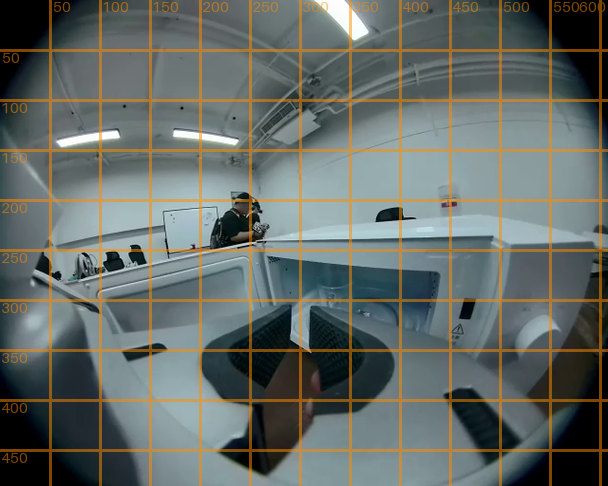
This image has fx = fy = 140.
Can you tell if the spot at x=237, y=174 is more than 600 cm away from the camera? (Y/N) N
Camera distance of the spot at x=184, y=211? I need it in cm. 256 cm
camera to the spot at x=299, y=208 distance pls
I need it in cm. 316 cm
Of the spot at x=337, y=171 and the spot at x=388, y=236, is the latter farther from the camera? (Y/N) N
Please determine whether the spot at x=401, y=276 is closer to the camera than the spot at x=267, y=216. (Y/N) Y
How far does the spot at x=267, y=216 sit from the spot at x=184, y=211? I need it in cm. 215 cm
